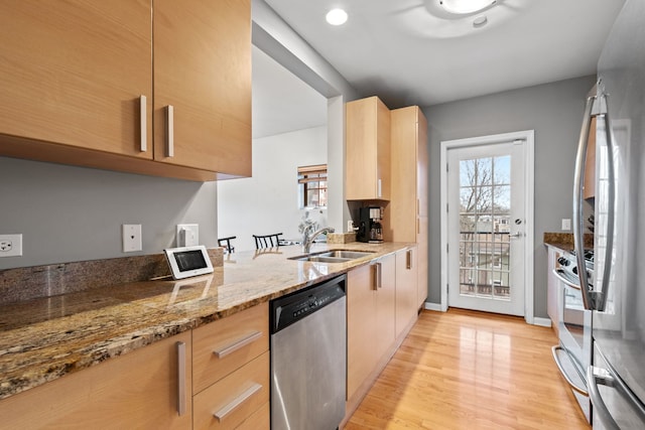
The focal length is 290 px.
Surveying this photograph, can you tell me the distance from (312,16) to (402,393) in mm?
2591

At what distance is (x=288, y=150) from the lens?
199 inches

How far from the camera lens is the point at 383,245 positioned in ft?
9.30

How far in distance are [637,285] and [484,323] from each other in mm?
2688

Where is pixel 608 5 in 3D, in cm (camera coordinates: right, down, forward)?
(185, -136, 191)

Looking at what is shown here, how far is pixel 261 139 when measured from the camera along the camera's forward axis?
5.38m

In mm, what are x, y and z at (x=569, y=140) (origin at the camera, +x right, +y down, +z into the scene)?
(2478, -747, 2951)

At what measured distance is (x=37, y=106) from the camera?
2.31 ft

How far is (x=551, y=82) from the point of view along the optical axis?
9.87 ft

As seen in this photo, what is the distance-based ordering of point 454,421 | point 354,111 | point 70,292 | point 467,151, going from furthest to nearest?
point 467,151
point 354,111
point 454,421
point 70,292

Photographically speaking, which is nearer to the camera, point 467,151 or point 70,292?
point 70,292

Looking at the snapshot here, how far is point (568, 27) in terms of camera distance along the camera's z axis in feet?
7.06

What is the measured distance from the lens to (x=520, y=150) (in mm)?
3180

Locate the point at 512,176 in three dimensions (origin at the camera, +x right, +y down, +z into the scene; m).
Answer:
(2.07, -0.42, 3.21)

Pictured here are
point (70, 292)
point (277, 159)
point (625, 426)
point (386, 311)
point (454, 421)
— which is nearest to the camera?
point (625, 426)

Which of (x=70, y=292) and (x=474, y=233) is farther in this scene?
(x=474, y=233)

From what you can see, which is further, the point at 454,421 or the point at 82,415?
the point at 454,421

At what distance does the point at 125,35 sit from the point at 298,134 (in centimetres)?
417

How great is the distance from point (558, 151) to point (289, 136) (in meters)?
3.67

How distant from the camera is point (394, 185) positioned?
3219 millimetres

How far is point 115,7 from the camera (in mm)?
854

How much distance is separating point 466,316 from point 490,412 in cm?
171

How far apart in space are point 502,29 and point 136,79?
97.4 inches
